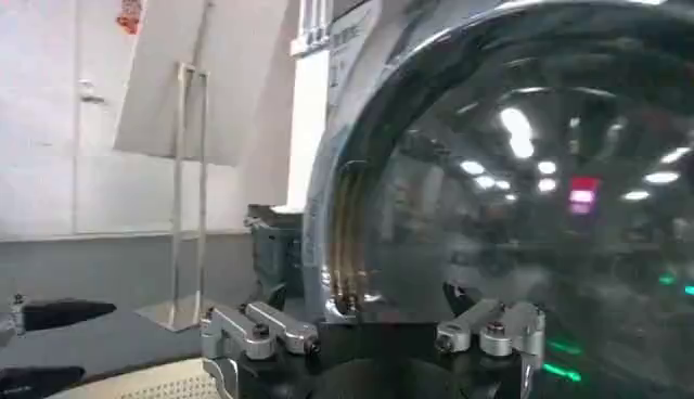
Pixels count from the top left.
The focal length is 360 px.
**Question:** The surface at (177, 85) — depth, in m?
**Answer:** ~1.37 m

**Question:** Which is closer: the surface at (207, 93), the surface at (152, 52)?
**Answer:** The surface at (152, 52)

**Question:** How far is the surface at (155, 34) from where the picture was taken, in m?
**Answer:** ~1.24 m

